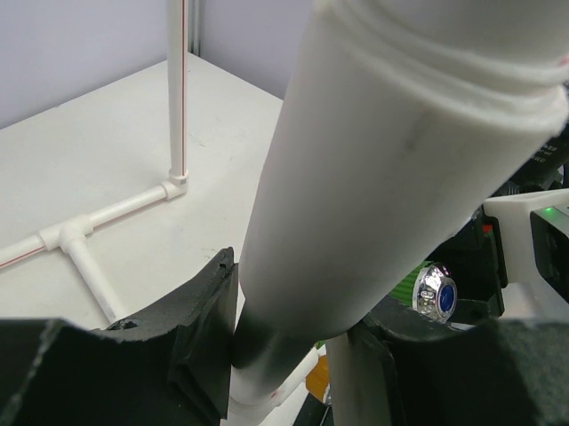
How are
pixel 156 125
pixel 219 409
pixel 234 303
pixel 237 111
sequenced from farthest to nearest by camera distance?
1. pixel 237 111
2. pixel 156 125
3. pixel 234 303
4. pixel 219 409

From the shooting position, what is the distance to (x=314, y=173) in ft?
0.197

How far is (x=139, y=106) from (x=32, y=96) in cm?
18.2

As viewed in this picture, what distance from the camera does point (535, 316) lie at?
62.9 centimetres

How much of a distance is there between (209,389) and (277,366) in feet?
0.121

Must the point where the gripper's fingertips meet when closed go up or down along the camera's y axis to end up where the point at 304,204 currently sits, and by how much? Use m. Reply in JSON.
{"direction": "up", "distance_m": 0.020}

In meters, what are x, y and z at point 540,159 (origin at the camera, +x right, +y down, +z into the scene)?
(0.172, -0.040, 0.234)

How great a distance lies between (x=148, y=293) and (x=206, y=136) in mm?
361

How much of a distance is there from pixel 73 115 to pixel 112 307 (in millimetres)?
414

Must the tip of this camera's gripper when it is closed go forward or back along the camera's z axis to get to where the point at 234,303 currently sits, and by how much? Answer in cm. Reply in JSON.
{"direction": "back", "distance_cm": 2.8}

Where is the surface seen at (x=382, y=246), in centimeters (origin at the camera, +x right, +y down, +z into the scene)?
(1.7, 0.5, 6.3)

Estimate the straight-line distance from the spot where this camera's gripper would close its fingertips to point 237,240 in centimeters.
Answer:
43.5

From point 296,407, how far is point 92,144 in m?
0.558

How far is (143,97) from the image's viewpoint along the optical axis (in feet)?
2.457

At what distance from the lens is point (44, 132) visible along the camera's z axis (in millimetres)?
619

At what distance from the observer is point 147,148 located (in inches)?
25.78

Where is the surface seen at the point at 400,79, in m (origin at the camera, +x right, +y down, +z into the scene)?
(0.015, -0.018, 0.046)

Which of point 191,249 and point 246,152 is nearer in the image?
point 191,249

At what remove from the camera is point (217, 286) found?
0.332 ft

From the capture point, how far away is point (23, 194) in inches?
20.96

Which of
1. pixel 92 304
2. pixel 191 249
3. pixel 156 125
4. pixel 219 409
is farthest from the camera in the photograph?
pixel 156 125

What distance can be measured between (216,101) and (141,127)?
19.2cm

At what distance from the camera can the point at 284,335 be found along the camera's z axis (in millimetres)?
98

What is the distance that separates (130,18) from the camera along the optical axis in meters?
0.713

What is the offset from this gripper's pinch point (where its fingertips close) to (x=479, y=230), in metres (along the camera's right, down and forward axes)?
(0.113, -0.010, 0.050)

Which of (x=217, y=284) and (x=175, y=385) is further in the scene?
(x=217, y=284)

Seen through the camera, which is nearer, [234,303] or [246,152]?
[234,303]
